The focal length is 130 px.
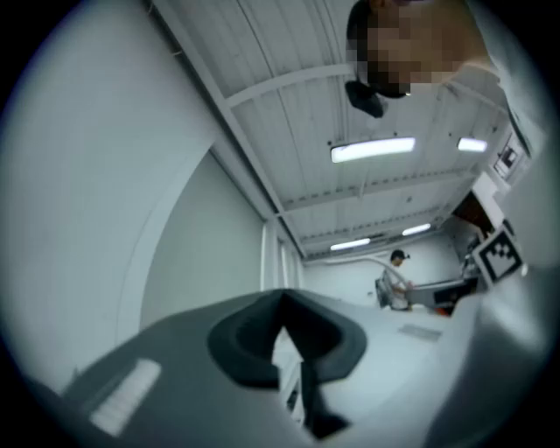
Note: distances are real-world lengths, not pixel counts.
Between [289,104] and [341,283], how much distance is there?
506.6cm

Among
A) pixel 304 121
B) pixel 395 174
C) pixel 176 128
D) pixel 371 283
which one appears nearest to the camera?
pixel 176 128

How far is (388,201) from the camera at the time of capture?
249.1 centimetres

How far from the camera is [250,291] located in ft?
4.658

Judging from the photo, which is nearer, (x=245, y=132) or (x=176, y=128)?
(x=176, y=128)

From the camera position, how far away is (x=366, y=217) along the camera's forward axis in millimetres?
2990

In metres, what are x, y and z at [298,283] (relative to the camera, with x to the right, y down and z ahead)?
(0.488, 1.620, 3.333)

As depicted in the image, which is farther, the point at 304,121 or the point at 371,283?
the point at 371,283

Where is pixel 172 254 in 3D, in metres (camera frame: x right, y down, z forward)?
(-0.647, 0.184, 0.653)

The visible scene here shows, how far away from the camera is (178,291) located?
0.622m

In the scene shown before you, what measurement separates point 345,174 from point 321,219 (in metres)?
1.256

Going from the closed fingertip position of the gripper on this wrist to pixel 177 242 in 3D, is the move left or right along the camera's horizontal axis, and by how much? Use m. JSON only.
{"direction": "left", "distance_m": 0.657}

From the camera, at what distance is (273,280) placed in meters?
1.771

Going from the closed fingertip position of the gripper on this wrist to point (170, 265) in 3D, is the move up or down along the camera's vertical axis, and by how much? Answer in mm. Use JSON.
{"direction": "down", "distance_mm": 191}

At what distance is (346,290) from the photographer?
13.344ft

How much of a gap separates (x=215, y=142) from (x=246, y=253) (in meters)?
1.272

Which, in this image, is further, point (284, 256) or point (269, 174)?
point (284, 256)

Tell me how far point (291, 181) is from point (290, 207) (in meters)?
0.512

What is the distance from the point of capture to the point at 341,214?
2.864m

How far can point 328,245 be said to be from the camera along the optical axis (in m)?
4.269

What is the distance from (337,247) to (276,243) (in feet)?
7.992

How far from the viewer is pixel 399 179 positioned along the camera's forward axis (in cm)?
194.7

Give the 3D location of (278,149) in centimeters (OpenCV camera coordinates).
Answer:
(-2.4, -95.9, 156.5)

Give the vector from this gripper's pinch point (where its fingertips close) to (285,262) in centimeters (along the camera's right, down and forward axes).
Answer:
(10.6, 80.7, 276.4)

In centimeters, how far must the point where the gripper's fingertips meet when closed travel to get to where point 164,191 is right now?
76.1

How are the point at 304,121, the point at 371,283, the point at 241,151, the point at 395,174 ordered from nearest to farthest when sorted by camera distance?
the point at 304,121 < the point at 241,151 < the point at 395,174 < the point at 371,283

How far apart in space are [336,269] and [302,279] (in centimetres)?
151.1
